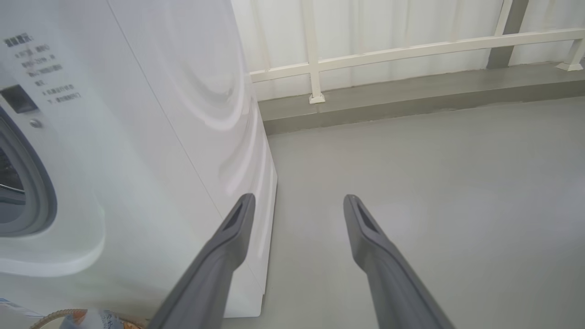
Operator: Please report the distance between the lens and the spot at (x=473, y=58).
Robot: 1064 millimetres
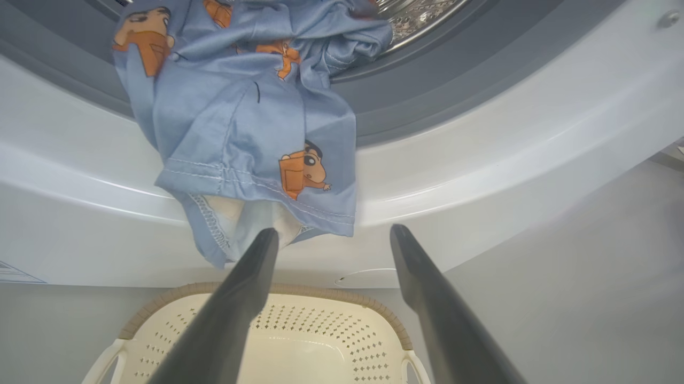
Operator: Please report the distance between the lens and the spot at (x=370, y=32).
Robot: 162 millimetres
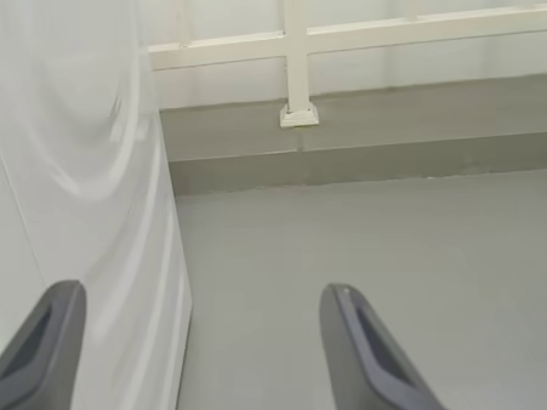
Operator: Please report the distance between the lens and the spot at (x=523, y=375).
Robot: 689 millimetres
